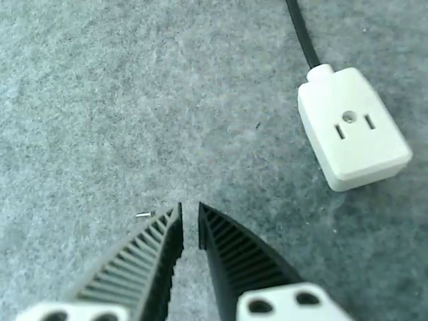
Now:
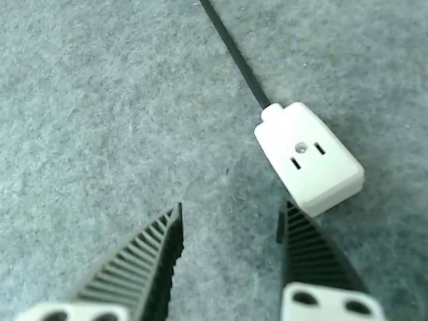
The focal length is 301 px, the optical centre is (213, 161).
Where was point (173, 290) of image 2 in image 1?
hidden
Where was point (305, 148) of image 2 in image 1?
[352, 119]
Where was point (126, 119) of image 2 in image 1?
[150, 47]
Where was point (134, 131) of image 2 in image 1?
[157, 61]
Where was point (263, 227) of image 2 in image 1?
[281, 191]
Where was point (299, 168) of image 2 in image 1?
[343, 138]
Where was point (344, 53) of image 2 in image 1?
[409, 28]
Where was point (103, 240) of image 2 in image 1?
[104, 170]
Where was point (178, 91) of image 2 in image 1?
[216, 27]
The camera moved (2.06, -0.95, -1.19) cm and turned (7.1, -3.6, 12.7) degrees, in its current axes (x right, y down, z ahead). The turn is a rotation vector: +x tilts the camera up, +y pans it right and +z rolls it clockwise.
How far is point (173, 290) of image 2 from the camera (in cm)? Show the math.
Match in image 1: hidden, so can't triangulate
Estimated depth ≈ 16.0 cm
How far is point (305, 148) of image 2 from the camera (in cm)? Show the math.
Match in image 1: (352, 119)
Lens distortion: small
Corrected for the turn = (352, 119) rotated by (-7.1, 3.6, -12.7) degrees = (364, 124)
Shift in x = 364 − 305 = 59 px
Pixels from centre = 364 − 213 = 151 px
Depth = (focal length × move right − pixels from centre × move ahead) ÷ shift = (301 × 2.06 − 151 × (-1.19)) ÷ 59 = (620.06 − (-179.69)) ÷ 59 = 799.75 ÷ 59 = 13.6 cm
